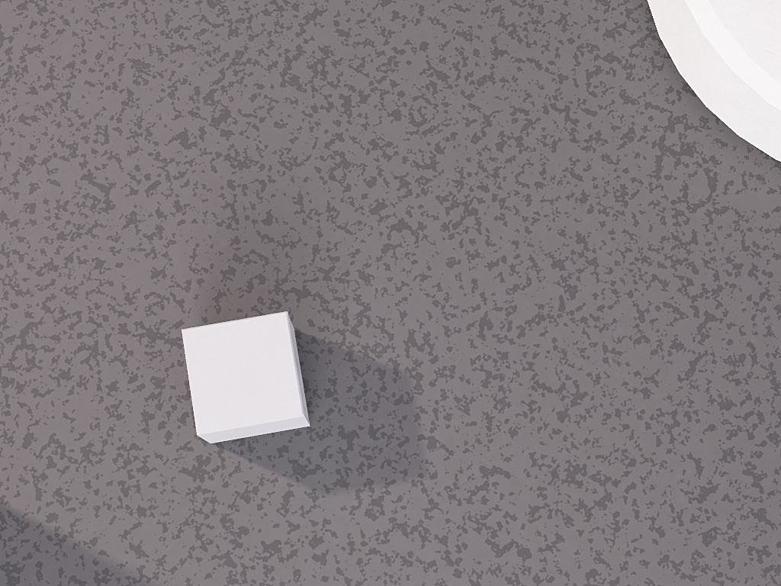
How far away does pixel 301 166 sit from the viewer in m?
0.35

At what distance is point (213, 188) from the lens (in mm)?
352

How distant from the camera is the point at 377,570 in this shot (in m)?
0.33

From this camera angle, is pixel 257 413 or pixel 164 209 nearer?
pixel 257 413

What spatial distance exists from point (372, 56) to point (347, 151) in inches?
1.17

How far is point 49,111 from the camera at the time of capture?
0.36 meters

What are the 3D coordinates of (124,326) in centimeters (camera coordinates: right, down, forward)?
(-7.3, 0.9, 34.4)

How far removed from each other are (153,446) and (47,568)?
42mm

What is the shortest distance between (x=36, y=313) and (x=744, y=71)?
0.20 m

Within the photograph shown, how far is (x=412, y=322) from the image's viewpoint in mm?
345

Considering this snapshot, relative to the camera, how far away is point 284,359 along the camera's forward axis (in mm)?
315

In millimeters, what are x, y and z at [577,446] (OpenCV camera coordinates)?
(51, 42, 339)

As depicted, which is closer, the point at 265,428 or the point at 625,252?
the point at 265,428

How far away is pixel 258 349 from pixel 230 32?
10.1cm

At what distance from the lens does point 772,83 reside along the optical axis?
324mm

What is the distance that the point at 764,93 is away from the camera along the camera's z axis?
326 millimetres

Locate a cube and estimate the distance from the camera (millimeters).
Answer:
(245,378), 314 millimeters
